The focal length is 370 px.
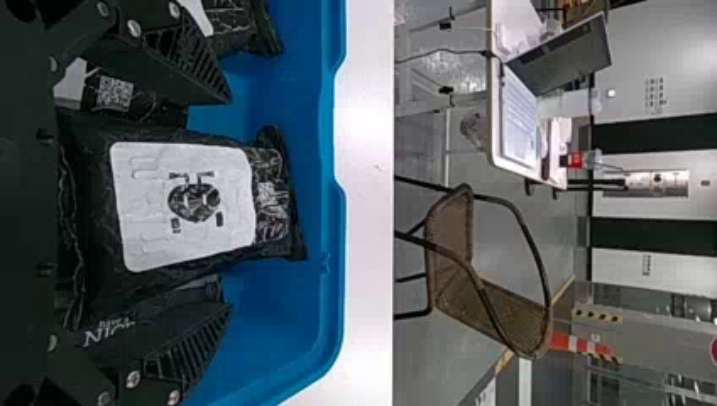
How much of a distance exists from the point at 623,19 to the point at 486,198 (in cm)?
755.8

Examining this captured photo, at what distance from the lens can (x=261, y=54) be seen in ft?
0.833

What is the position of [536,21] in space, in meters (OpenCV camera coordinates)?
(0.623, -0.650, 1.310)

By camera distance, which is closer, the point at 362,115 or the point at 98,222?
the point at 98,222

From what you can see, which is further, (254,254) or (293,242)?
(293,242)

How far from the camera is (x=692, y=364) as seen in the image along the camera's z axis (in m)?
4.135

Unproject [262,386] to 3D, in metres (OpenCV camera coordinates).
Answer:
(-0.054, 0.099, 0.194)

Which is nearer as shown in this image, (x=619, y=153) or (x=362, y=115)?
(x=362, y=115)

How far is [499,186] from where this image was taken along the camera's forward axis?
339.2 centimetres

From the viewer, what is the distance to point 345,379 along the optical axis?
1.234 feet

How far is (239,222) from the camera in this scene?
0.626 ft

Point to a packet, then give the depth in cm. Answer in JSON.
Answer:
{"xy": [181, 207], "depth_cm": 16.3}

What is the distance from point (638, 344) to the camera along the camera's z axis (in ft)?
14.721

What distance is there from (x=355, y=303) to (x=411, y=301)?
175.6 centimetres

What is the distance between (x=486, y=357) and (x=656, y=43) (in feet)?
22.009

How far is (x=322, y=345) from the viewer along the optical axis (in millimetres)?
233

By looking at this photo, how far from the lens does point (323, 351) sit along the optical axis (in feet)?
0.762

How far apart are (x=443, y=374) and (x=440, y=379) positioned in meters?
0.047
